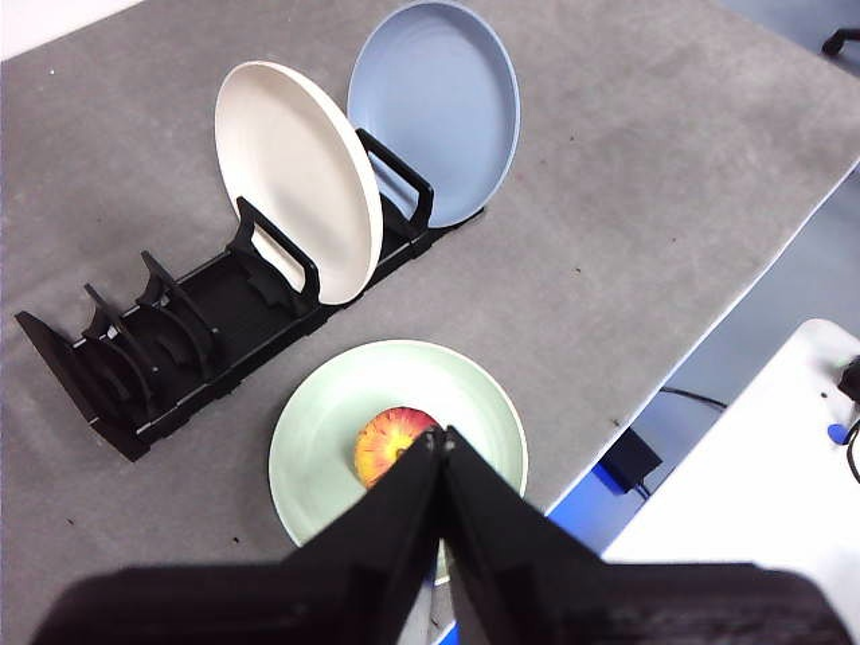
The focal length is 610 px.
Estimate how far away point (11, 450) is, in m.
0.484
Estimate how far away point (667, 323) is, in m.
0.573
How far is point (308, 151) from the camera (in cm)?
49.7
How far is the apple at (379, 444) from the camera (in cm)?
44.1
